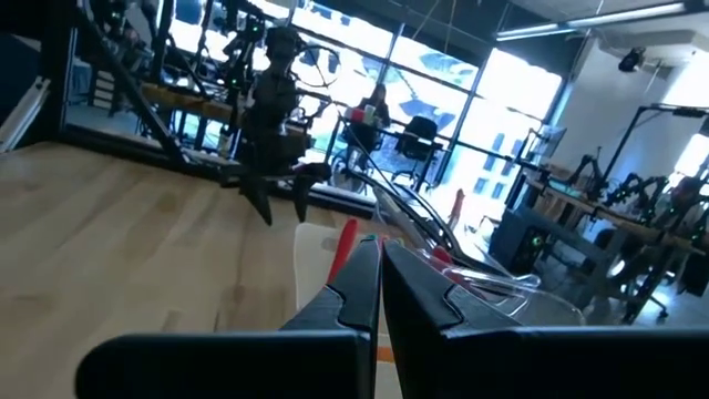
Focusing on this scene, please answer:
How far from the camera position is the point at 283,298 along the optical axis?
1.393 feet

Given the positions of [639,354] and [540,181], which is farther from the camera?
[540,181]

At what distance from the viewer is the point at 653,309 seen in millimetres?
3308

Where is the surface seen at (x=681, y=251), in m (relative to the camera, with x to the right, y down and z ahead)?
(2.761, 0.463, 2.999)

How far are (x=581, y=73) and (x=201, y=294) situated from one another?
506.6 centimetres

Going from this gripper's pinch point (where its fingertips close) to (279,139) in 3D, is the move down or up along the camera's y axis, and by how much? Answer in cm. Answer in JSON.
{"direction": "up", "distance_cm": 10.7}

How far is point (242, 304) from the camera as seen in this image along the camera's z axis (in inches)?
15.37

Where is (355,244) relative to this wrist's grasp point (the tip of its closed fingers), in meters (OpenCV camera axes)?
(-0.008, 0.042, 0.349)

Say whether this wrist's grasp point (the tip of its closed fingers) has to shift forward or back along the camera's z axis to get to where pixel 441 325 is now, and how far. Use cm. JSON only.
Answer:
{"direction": "back", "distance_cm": 4.9}

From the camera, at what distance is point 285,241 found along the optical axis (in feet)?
1.88

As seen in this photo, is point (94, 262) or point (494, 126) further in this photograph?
point (494, 126)

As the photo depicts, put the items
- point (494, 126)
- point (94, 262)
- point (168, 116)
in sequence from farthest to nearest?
point (494, 126)
point (168, 116)
point (94, 262)

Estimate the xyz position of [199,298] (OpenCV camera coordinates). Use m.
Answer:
(-0.160, 0.107, 0.375)

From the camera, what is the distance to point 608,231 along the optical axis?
3.10 m

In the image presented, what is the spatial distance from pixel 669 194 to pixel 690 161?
0.50 metres

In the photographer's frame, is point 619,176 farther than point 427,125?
No

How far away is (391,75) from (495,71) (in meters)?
1.31

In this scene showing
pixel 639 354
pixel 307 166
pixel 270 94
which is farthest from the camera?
pixel 307 166

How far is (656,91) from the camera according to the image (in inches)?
151.65

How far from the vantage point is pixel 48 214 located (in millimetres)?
427

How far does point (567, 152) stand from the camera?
413.3 centimetres

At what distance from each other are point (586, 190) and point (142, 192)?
392.7 centimetres

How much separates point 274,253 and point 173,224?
14.5 cm

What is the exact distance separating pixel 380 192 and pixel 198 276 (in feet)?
0.96

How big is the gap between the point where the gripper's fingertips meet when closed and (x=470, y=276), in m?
0.33

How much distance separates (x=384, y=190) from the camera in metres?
0.59

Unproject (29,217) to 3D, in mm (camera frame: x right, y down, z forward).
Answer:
(-371, 25, 408)
